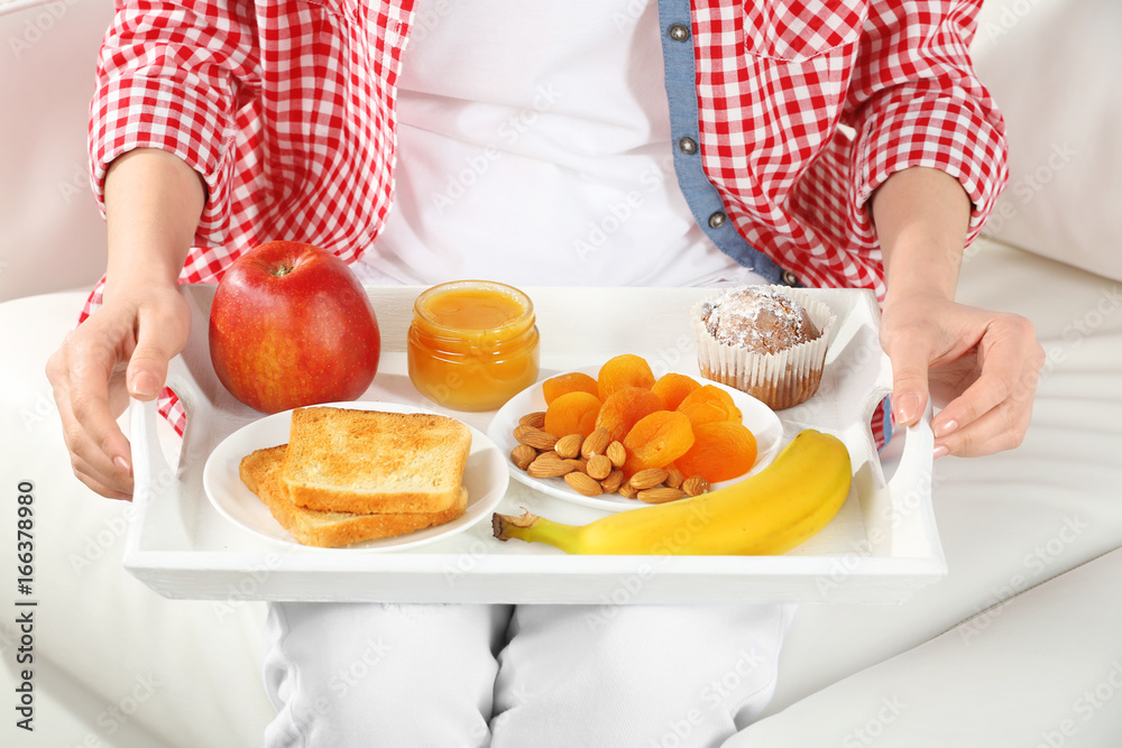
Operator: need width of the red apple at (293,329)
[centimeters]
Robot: 8.7
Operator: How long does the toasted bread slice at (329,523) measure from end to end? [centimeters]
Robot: 9.9
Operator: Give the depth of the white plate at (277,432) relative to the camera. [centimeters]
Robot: 75.5
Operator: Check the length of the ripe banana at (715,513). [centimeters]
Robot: 16.3
